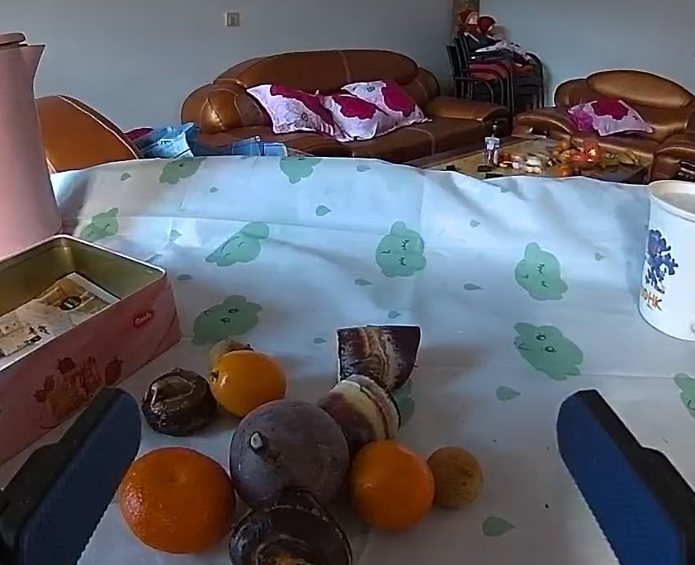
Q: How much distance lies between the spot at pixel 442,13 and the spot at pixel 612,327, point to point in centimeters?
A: approx 449 cm
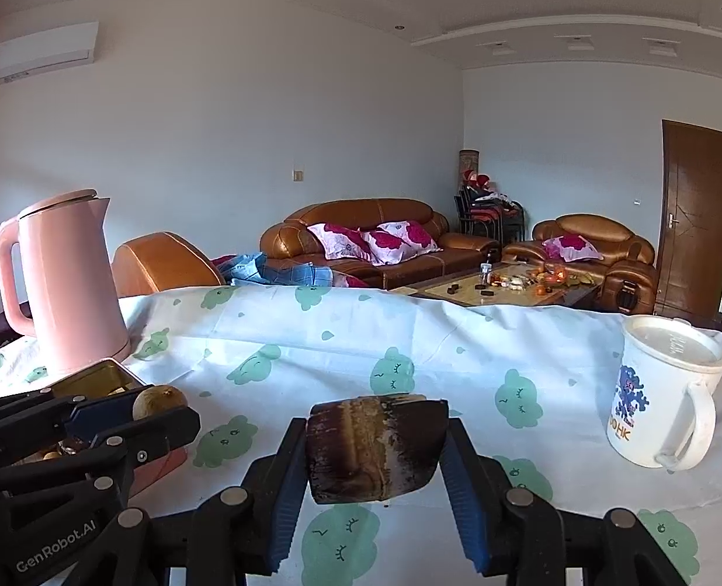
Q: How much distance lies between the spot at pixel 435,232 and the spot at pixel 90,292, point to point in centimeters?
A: approx 345 cm
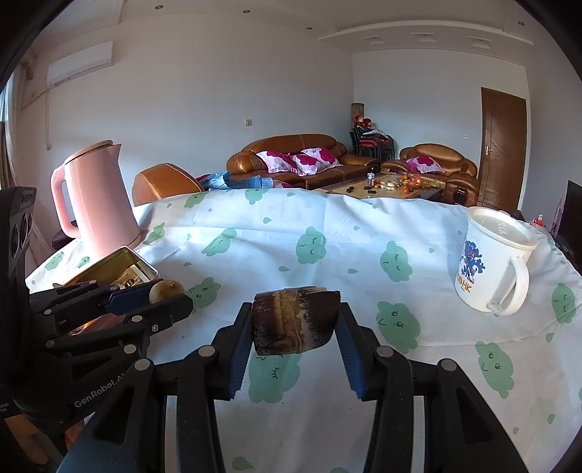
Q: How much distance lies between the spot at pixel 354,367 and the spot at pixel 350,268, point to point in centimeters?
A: approx 21 cm
